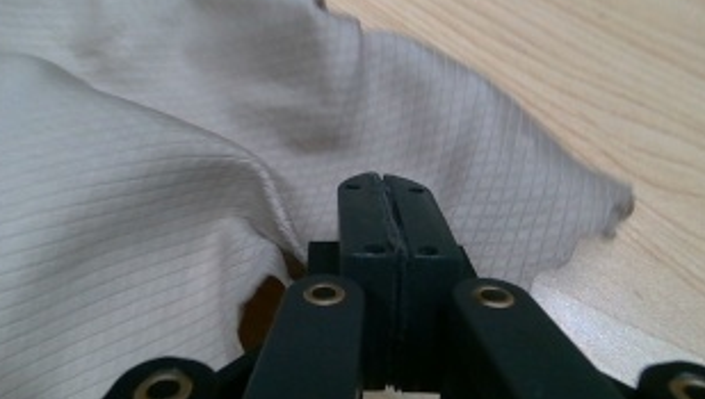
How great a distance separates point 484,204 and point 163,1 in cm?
11.9

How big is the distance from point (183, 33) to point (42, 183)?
67 millimetres

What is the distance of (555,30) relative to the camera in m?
0.163

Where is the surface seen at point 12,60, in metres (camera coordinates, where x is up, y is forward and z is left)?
(0.041, 0.142, 0.100)

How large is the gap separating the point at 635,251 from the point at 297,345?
4.22 inches

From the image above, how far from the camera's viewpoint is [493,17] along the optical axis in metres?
0.163

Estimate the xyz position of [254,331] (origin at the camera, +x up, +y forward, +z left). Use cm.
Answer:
(-2.7, 9.9, 2.0)

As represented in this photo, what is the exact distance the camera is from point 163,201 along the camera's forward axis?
10.6 centimetres

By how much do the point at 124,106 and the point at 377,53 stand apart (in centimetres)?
6.9

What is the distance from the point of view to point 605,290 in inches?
4.98

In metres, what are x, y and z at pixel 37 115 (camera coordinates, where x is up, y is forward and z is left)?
(0.021, 0.121, 0.079)

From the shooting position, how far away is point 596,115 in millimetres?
149

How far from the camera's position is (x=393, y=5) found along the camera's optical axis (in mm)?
162

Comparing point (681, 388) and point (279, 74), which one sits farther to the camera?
point (279, 74)

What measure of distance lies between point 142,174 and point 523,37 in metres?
0.123

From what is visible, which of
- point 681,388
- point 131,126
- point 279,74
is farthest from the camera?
point 279,74

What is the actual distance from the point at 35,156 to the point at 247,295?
6.0 centimetres

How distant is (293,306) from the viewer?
0.225 ft

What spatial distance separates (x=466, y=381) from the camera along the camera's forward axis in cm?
7.0

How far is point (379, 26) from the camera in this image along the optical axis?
0.158m

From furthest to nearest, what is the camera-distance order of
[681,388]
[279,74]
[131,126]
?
[279,74]
[131,126]
[681,388]

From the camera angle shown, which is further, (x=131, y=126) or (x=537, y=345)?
(x=131, y=126)

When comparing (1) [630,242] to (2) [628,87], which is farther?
(2) [628,87]
